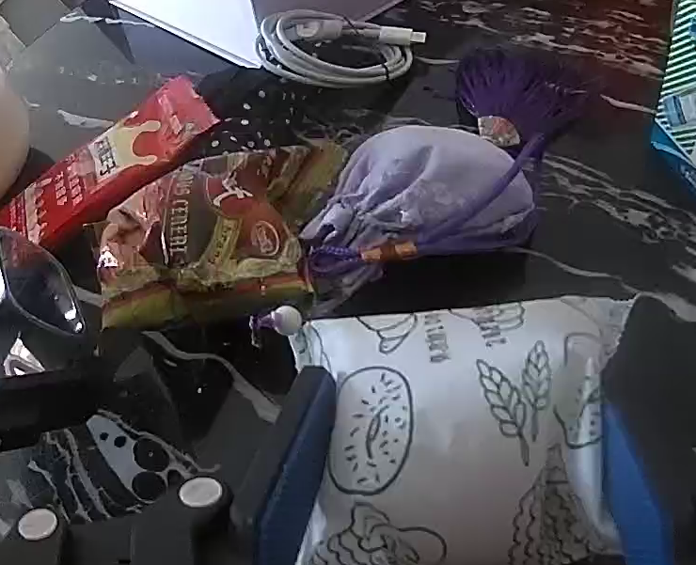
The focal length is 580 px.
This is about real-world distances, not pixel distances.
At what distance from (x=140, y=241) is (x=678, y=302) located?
17.4 cm

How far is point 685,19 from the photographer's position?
160mm

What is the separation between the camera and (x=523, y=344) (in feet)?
0.381

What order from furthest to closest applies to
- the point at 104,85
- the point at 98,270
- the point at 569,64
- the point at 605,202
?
the point at 104,85 → the point at 569,64 → the point at 605,202 → the point at 98,270

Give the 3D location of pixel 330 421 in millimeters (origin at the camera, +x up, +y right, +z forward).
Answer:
(-28, -4, 115)

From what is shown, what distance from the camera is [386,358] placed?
0.396 ft

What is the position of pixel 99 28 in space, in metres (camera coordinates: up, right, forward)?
(0.175, -0.191, 0.365)

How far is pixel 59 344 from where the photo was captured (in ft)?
0.484

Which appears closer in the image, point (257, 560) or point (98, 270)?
point (257, 560)

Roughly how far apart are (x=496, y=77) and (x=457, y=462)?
0.636 ft

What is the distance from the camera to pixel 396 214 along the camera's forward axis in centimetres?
16.8

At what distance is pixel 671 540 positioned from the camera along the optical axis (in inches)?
2.61

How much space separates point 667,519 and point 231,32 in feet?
0.946

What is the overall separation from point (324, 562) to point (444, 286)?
0.103 meters

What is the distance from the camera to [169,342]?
19.2cm

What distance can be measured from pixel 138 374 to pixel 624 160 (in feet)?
0.657

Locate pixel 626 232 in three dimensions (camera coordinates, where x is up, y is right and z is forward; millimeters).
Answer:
(17, 99, 187)

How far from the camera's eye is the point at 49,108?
1.010 ft

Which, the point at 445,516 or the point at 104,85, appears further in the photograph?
the point at 104,85

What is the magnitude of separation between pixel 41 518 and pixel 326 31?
243 millimetres

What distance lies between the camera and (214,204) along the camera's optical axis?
0.573ft

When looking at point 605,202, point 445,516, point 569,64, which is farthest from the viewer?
point 569,64

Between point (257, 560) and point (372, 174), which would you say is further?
point (372, 174)
